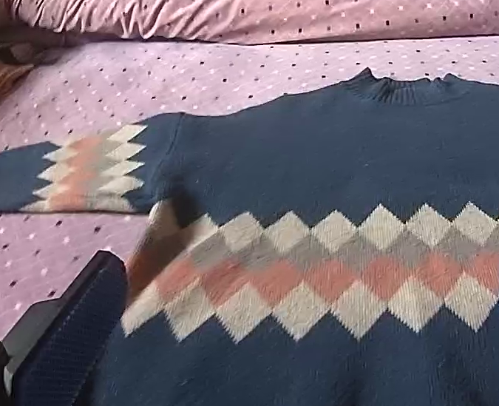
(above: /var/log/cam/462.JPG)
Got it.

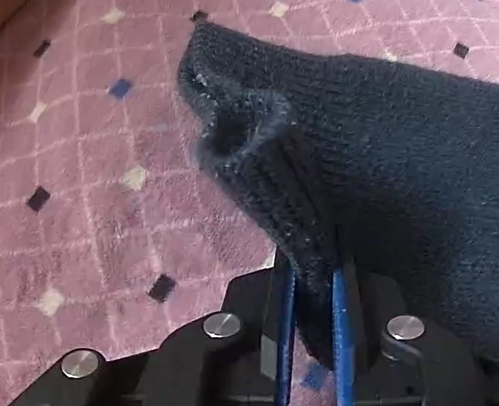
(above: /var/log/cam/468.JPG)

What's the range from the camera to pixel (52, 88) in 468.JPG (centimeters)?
15.7
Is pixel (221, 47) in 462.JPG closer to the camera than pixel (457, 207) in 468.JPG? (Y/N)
N.
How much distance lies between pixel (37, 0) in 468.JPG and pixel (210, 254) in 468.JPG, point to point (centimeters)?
14.0
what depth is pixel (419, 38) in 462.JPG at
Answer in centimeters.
74.4
